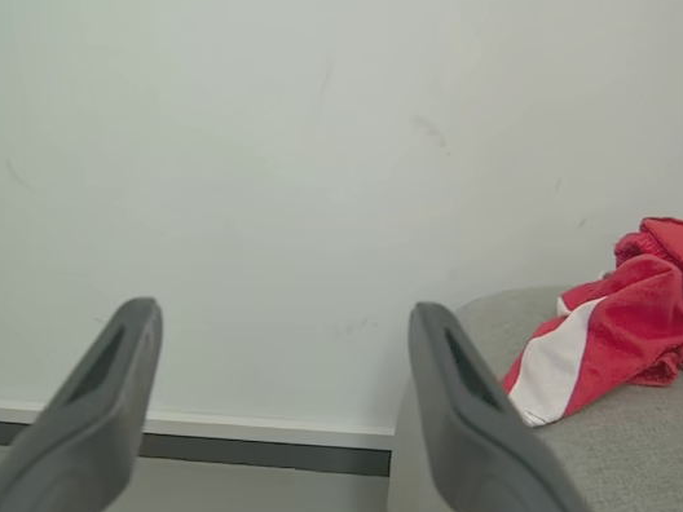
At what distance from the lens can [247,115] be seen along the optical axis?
62.1 centimetres

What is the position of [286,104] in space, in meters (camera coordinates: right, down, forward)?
(-0.055, -0.148, 0.617)

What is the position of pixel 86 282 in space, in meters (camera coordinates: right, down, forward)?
(-0.292, 0.030, 0.698)

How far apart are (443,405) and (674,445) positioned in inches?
12.51

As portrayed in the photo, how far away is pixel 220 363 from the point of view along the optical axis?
0.743m

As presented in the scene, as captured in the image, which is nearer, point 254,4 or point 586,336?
point 586,336

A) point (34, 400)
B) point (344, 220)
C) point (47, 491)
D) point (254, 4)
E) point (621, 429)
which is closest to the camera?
point (47, 491)

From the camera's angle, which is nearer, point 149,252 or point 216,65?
point 216,65

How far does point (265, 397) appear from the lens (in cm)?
76.2

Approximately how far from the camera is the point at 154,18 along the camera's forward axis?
585 millimetres

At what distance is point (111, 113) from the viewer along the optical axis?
2.033 feet

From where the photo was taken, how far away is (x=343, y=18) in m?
0.585

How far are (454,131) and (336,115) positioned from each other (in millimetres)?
115

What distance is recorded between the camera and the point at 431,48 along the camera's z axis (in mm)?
596

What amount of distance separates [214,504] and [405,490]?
1.084 feet

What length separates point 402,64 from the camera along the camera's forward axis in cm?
60.2

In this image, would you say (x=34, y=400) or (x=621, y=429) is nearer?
(x=621, y=429)

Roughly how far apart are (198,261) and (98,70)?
0.219 m

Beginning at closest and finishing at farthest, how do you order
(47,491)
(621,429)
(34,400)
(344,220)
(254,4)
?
(47,491), (621,429), (254,4), (344,220), (34,400)

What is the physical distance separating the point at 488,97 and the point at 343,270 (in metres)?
0.228

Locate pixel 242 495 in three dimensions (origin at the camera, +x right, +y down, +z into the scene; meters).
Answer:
(-0.122, 0.292, 0.751)

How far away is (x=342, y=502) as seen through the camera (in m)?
0.756

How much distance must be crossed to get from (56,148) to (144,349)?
615 millimetres
